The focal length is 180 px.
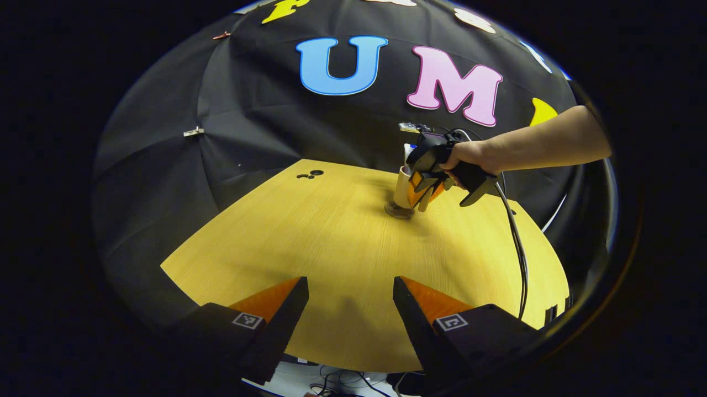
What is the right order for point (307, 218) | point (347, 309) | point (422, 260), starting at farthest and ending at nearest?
point (307, 218), point (422, 260), point (347, 309)

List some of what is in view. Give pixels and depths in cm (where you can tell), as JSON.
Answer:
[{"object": "worktop", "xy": [331, 248], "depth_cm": 34.8}, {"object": "coaster", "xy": [399, 210]}]

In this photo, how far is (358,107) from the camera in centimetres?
56.2

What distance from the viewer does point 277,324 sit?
74mm

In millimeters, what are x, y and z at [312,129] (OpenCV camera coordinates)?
(-165, -336, 656)

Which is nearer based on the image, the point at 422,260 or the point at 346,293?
the point at 346,293

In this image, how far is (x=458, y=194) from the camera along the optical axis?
61.7 cm

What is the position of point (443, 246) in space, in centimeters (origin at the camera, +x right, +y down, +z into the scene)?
(21.7, 12.0, 37.2)

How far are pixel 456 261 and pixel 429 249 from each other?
73 millimetres

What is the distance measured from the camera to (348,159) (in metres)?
0.740

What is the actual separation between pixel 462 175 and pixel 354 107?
1.639 feet

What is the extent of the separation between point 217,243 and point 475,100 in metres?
0.928

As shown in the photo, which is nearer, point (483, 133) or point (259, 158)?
point (483, 133)

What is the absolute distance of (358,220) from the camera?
444mm

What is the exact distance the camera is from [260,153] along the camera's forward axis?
0.672m

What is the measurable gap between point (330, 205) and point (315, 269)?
23.3 centimetres

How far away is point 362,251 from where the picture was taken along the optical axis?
0.348 meters

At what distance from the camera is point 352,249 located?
1.149ft
